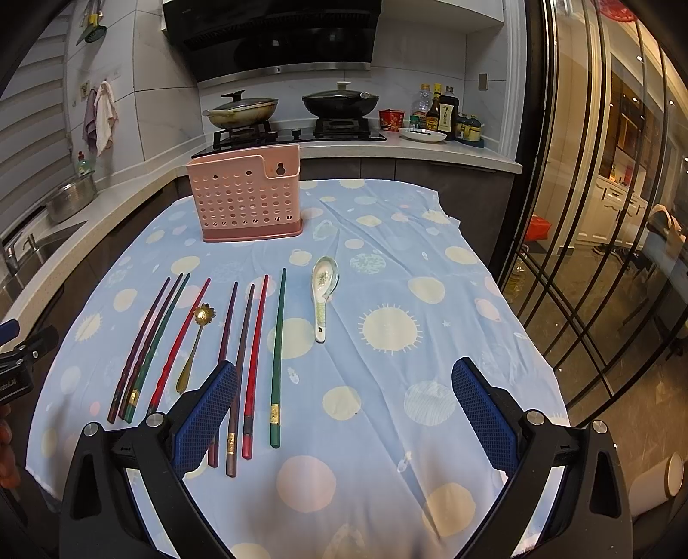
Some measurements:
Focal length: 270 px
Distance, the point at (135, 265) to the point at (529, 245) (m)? 1.645 m
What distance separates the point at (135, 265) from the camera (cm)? 37.8 cm
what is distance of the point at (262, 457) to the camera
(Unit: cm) 17.8 cm
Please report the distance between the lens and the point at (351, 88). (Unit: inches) 42.5 in
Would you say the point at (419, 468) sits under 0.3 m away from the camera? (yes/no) yes
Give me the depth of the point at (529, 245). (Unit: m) 1.213 m
